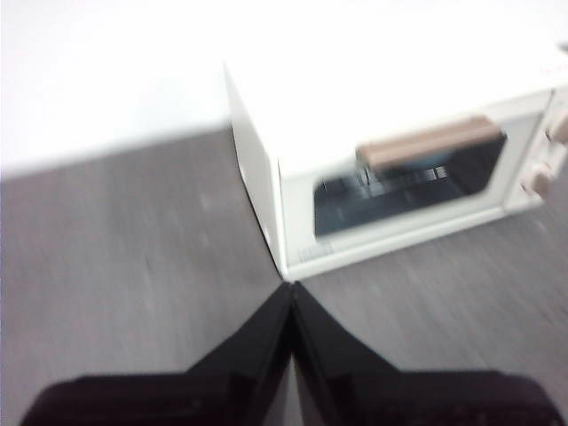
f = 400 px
Input: camera to the spot at (170,273) distance pls
Measure in millimeters.
Output: 507mm
Input: Is the spot at (28,136) set back farther from the camera than the spot at (505,239)? True or false?
Output: true
Input: Straight-line distance, the spot at (28,136) to the spot at (46,29), in millimeters?
Output: 175mm
Input: Is the spot at (408,329) or is the spot at (46,29) the farther one from the camera?
Output: the spot at (46,29)
